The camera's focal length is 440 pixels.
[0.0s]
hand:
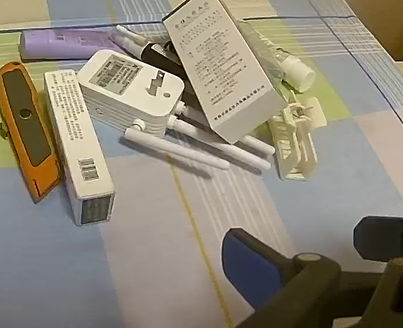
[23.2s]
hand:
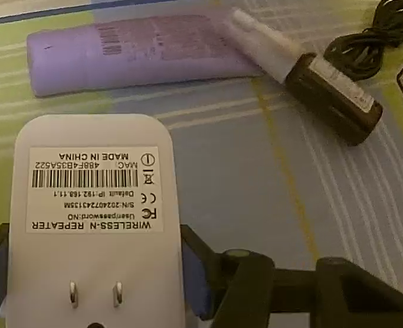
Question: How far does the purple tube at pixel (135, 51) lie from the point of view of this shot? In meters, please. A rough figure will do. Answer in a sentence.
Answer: The camera is 0.18 metres from the purple tube at pixel (135, 51).

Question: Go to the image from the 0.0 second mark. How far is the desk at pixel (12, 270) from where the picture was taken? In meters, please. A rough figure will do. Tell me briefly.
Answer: Maybe 0.27 metres.

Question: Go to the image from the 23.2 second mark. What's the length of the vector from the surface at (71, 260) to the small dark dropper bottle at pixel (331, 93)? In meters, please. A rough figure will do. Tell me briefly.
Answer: About 0.13 metres apart.

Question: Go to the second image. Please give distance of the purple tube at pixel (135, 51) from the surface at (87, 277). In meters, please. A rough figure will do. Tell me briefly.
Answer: About 0.10 metres apart.

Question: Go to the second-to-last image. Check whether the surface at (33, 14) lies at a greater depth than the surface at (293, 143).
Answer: yes

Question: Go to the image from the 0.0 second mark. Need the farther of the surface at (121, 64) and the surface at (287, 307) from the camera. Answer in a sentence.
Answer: My answer is the surface at (121, 64).

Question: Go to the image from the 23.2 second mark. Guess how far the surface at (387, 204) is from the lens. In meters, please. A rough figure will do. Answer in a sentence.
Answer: It's roughly 0.20 metres from the lens.

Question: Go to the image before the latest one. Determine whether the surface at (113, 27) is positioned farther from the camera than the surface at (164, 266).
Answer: yes

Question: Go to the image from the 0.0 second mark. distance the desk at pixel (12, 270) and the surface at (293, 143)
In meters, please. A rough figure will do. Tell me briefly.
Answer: Roughly 0.25 metres.

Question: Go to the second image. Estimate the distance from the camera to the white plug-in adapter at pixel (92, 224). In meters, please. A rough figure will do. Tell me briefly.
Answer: Roughly 0.13 metres from the viewpoint.

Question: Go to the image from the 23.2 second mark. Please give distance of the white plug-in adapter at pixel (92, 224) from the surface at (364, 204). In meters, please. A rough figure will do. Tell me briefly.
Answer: Roughly 0.13 metres in a straight line.

